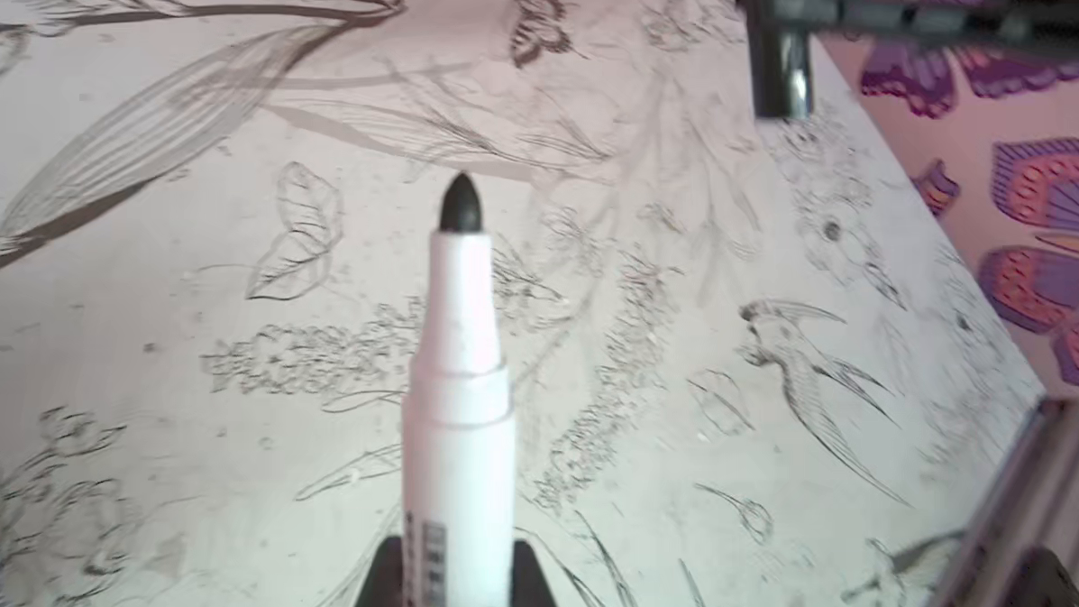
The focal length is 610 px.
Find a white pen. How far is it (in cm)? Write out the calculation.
Pixel: (460, 424)
Opposite edges: (403, 478), (515, 478)
Apparent span = 515 - 403 = 112 px
Real span ~ 1.3 cm
Distance = focal length * real span / apparent span = 610 * 1.3 / 112 = 7.1 cm
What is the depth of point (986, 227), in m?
0.572
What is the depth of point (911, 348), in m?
0.461
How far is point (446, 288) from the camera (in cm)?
6.7
